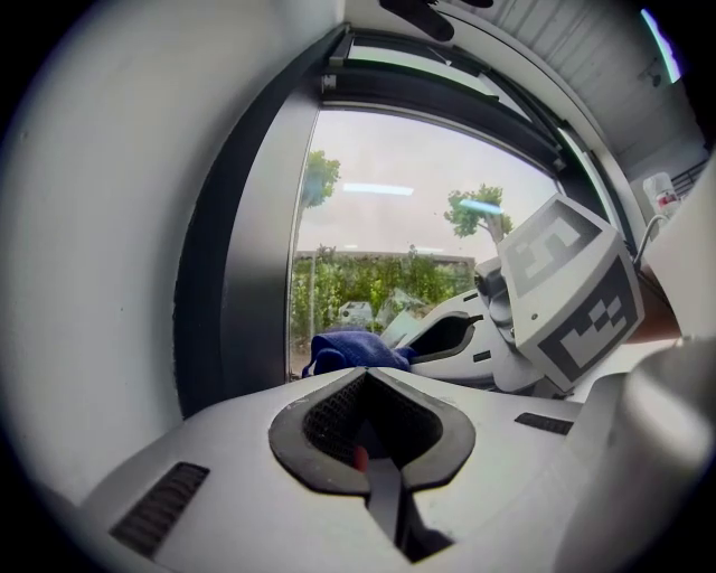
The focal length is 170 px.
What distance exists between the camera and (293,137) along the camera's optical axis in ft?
0.568

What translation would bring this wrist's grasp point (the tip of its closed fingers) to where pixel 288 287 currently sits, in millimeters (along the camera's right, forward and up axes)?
(-103, 96, 49)

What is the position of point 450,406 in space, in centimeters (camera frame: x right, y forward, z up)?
(3.7, 5.7, -5.2)

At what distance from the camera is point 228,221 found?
89 mm

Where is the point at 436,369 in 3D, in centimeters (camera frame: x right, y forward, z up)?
(5.3, 10.8, -6.2)

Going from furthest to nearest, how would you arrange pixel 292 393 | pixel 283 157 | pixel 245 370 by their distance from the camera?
pixel 283 157
pixel 245 370
pixel 292 393

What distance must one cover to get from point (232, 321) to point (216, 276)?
0.097 feet

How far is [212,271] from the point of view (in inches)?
3.24

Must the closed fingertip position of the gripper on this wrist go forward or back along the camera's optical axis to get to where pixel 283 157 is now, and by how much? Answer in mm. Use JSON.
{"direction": "forward", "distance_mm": 45}

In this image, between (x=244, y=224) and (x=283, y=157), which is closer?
(x=244, y=224)

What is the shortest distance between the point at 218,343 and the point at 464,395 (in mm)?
132

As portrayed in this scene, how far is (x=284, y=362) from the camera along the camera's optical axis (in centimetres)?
18.2

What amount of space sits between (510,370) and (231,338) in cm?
16.6

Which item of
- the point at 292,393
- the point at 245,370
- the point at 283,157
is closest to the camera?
the point at 292,393

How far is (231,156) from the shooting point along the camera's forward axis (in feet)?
0.319

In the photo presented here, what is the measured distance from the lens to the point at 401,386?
0.079 meters

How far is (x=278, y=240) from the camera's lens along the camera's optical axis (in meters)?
0.169

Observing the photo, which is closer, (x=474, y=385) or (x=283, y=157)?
(x=474, y=385)

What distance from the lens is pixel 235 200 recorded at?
0.092 meters

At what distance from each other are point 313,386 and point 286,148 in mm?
238

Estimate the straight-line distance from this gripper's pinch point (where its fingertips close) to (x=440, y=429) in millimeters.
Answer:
66

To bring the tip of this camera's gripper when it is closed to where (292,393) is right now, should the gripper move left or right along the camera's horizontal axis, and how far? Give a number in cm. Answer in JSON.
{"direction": "left", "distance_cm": 4.2}

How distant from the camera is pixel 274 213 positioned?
0.508 feet

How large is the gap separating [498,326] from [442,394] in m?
0.062

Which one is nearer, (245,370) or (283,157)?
(245,370)

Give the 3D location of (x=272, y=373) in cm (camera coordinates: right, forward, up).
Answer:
(-9.0, 14.6, -9.0)

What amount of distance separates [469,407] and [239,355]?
5.27 inches
